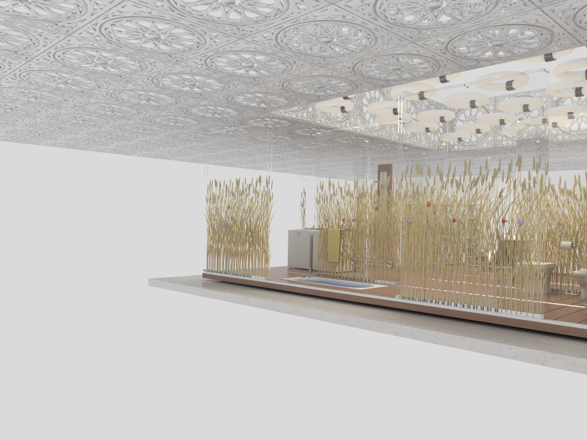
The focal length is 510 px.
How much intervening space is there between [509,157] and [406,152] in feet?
4.29

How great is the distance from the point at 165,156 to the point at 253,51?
31.8ft

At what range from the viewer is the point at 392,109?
9403 millimetres

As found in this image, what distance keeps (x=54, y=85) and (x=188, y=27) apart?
10.5ft

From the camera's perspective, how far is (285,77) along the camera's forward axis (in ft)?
21.1

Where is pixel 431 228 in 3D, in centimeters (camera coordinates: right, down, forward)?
(167, 11, 617)

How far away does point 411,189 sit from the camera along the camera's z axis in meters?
6.37

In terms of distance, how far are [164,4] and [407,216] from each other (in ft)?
12.3

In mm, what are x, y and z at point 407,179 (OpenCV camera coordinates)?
(1438, -511, 6423)

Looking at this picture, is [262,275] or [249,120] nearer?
[262,275]

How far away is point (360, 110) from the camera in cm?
1041

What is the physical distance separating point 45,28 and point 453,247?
16.1 ft

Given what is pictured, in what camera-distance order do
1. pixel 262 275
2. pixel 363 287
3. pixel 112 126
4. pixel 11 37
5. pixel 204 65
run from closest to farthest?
pixel 11 37
pixel 204 65
pixel 363 287
pixel 262 275
pixel 112 126

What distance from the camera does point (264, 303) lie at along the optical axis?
729cm

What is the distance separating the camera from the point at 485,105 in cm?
572

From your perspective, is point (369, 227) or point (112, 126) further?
point (112, 126)

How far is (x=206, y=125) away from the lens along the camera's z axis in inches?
384

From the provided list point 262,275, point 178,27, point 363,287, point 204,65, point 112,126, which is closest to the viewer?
point 178,27

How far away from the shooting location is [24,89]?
7.31m

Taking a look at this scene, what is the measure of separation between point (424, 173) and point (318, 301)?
2.36 meters

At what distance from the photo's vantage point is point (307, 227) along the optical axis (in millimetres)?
11081

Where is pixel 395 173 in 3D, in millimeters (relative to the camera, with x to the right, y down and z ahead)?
(1615, -729, 8026)
